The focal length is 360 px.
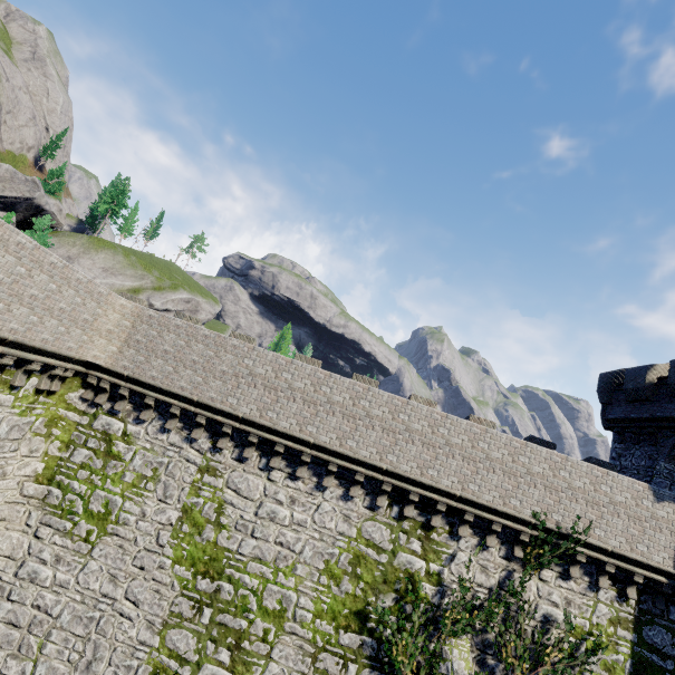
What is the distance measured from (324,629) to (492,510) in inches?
270

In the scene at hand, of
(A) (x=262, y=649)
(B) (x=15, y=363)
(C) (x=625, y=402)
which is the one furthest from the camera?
(C) (x=625, y=402)

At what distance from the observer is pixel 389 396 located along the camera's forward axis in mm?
13129

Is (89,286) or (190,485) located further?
(190,485)

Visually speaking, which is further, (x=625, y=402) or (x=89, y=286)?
(x=625, y=402)

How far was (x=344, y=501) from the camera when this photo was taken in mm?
12635

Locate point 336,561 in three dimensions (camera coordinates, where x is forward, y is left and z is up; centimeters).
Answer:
(1216, 5, -766)

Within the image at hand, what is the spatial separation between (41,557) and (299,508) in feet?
28.2

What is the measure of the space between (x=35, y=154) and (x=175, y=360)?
77.9 m

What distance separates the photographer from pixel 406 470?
12.5 metres

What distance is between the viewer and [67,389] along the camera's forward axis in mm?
12684

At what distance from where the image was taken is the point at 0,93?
59120 mm

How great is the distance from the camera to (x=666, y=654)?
11998mm

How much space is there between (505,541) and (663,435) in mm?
11313

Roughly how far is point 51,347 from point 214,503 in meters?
7.27

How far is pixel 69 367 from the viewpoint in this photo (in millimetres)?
12051

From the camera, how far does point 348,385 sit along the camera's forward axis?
13148mm

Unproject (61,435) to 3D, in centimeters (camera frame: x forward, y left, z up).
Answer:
(1259, 980, -350)

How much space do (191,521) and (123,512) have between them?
2351 millimetres

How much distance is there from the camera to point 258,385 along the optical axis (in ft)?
42.6

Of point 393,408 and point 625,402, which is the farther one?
point 625,402

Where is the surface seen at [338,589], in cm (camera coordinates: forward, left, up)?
(1196, -3, -848)

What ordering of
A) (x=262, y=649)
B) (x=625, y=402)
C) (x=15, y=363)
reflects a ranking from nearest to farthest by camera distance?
(x=15, y=363) → (x=262, y=649) → (x=625, y=402)
